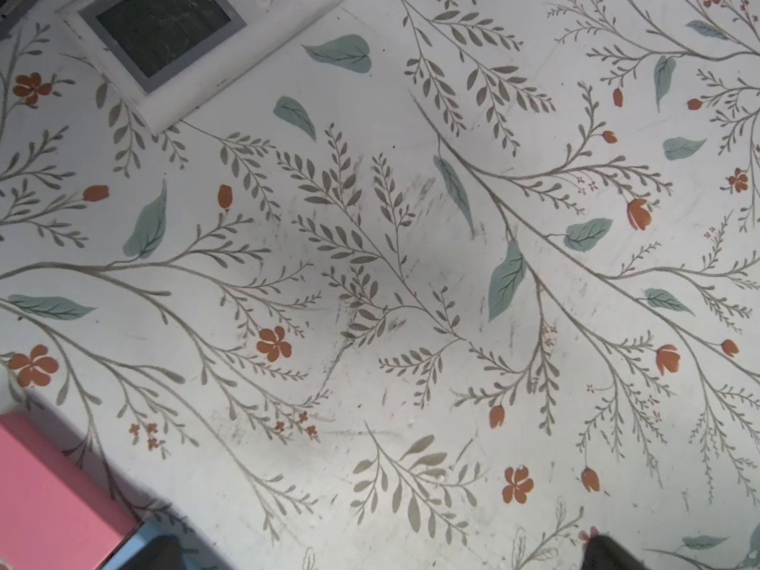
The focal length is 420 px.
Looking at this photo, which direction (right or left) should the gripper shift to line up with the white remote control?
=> Left
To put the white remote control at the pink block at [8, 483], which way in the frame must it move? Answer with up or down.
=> Down
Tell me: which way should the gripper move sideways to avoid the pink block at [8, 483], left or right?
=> Right
